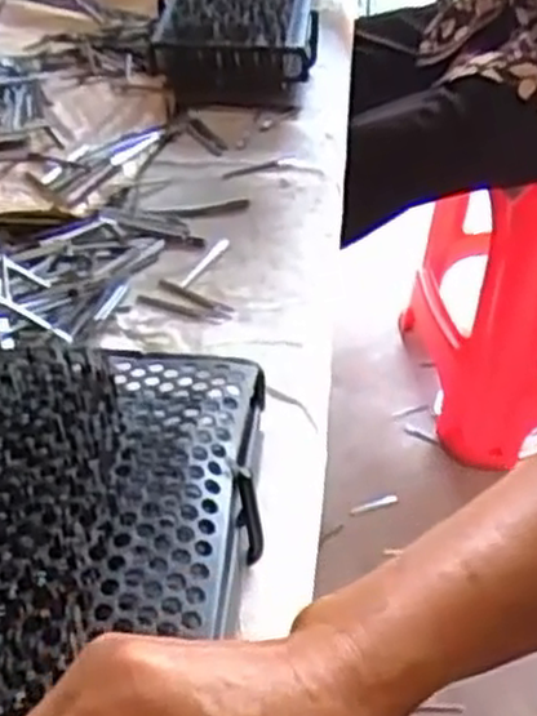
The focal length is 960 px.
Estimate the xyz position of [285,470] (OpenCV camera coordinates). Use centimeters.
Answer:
(1.1, 6.8, 59.0)

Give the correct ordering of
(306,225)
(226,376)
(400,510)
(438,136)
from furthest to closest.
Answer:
1. (400,510)
2. (438,136)
3. (306,225)
4. (226,376)

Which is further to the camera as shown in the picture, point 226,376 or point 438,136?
point 438,136

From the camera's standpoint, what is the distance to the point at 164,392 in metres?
0.499

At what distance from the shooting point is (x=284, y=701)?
0.915ft

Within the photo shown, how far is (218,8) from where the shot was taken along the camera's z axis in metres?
0.892

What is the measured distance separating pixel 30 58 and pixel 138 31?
12.0cm

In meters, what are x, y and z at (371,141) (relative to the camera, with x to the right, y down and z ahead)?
(0.119, -0.253, 1.095)

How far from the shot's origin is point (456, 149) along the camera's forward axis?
42.65 inches

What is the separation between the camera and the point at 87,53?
3.195 ft

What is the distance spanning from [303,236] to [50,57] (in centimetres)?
42.5

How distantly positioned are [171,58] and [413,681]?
0.676 metres

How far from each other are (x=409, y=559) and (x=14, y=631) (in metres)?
0.156

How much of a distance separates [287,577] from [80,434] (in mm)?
196

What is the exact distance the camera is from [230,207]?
0.772 m

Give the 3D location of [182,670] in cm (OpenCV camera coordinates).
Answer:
(-2.3, 8.5, 26.8)

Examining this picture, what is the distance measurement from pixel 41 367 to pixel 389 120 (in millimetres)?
720

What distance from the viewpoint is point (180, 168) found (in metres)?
0.817

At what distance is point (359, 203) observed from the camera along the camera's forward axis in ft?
3.554

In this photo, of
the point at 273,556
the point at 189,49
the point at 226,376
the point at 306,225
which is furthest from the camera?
the point at 189,49

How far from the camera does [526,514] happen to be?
34.1 centimetres

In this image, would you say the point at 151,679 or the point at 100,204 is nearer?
the point at 151,679

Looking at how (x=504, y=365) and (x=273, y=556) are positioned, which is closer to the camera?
(x=273, y=556)
